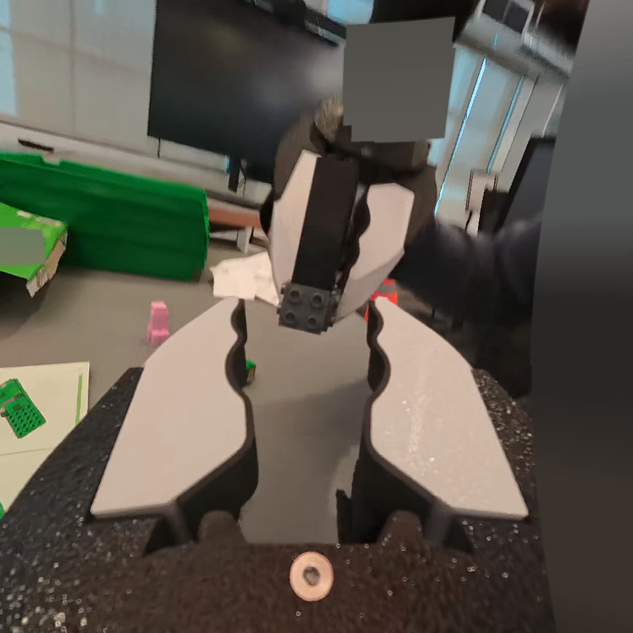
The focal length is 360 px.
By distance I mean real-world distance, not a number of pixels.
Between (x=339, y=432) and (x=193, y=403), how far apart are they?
0.782ft

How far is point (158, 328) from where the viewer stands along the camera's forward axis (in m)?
0.363

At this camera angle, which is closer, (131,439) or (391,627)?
(391,627)

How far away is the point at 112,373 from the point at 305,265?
246 mm

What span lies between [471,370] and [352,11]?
4.923 meters

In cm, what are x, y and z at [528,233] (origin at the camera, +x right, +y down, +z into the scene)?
(20.3, -7.8, 35.3)

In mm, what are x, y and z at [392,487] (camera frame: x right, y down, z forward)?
(15, 33, 69)

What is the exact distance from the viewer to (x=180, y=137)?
2503 millimetres

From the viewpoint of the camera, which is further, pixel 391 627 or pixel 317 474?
pixel 317 474

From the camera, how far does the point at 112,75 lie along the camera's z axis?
3.313 m

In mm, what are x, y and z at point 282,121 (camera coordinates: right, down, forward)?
(-255, -1452, 2755)

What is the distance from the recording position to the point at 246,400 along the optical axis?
82 millimetres

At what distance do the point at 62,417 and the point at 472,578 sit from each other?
0.893ft

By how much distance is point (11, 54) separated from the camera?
9.879 feet

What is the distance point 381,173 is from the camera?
0.213 m

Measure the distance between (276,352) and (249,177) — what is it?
8.798 feet

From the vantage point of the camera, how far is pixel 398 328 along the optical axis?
0.109 meters

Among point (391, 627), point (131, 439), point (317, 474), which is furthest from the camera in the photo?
point (317, 474)

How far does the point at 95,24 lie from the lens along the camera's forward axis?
3140mm

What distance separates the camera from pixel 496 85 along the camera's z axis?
15.555ft

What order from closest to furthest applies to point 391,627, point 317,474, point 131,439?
point 391,627 < point 131,439 < point 317,474
